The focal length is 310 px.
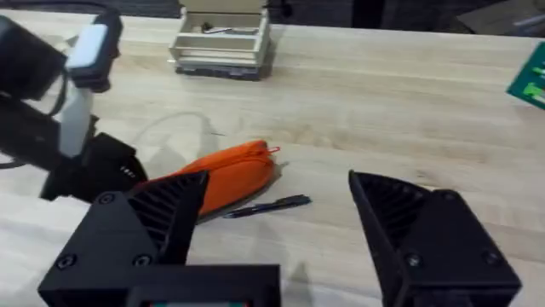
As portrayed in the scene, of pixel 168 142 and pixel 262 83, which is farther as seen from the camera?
pixel 262 83

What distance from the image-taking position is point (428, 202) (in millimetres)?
137

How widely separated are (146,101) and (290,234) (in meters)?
0.414

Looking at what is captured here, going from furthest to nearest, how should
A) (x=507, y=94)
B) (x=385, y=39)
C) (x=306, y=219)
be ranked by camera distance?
(x=385, y=39) > (x=507, y=94) > (x=306, y=219)

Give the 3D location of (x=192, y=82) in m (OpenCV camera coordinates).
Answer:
(-0.179, -0.143, 0.670)

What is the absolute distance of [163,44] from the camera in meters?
0.742

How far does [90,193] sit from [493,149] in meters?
0.606

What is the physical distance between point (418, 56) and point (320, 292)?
49.4 centimetres

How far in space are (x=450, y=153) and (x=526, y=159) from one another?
11.5 centimetres

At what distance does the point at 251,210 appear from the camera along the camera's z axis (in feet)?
1.659

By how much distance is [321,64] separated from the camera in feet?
2.151

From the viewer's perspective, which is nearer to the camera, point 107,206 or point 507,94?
point 107,206

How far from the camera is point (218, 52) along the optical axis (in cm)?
63.4

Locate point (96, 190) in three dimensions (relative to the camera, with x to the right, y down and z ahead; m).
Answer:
(-0.216, 0.050, 0.374)

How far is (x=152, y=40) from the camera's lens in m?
0.753

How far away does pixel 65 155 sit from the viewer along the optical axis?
13.56 inches

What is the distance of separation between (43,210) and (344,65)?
631 millimetres

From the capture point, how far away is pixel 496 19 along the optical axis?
1502 mm

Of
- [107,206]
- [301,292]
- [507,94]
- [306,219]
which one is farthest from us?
[507,94]

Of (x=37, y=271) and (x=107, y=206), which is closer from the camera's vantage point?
(x=107, y=206)

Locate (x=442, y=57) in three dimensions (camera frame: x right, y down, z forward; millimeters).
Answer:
(336, -184, 629)

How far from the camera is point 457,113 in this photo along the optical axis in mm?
561

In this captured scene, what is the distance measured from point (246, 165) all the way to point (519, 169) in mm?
436
